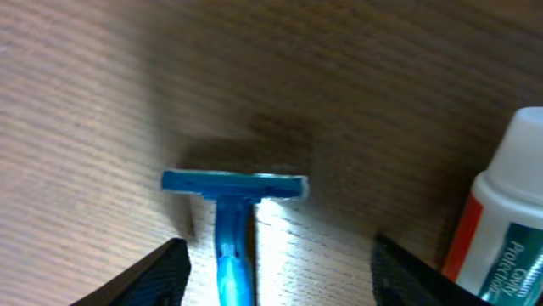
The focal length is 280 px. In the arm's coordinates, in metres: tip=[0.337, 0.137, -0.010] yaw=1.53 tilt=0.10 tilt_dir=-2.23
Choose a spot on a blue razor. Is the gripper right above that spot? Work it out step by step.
Blue razor: pixel (238, 190)
Spot straight below the gripper: (271, 245)
Error right in the image ≈ -0.009 m
Error up in the image ≈ 0.027 m
Image right, in the arm's axes = (cos(yaw), sin(yaw)) = (cos(1.53), sin(1.53)) = (0.041, 0.999)
Image up, in the arm's axes = (-sin(yaw), cos(yaw)) = (-0.999, 0.041)
Move = error right · image right + error up · image up = -0.009 · (0.041, 0.999) + 0.027 · (-0.999, 0.041) = (-0.027, -0.008) m
Target = tip + move = (0.337, 0.137) + (-0.027, -0.008) = (0.310, 0.129) m
Distance to move = √((-0.027)² + (-0.008)²) = 0.028 m
Lined up (within 0.02 m)? 0.028 ≥ 0.02, so no
